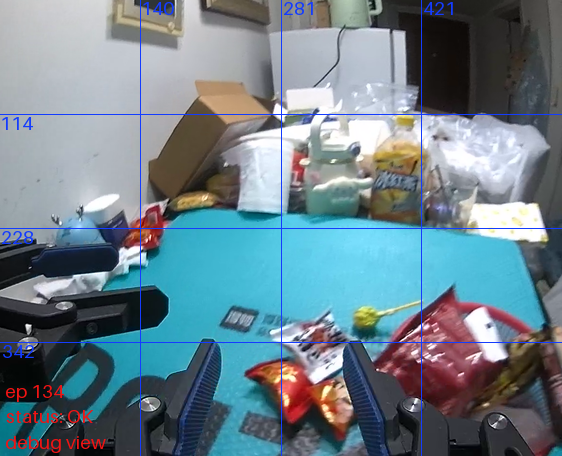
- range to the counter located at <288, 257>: 423 millimetres
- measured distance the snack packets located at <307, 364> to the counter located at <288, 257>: 192 millimetres
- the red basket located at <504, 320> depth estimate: 220 millimetres
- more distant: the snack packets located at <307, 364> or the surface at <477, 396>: The snack packets located at <307, 364>
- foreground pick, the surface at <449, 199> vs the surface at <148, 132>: The surface at <449, 199>
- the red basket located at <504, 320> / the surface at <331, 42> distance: 1044 millimetres
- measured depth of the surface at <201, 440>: 201 millimetres
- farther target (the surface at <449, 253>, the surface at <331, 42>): The surface at <331, 42>
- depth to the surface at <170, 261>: 446 millimetres
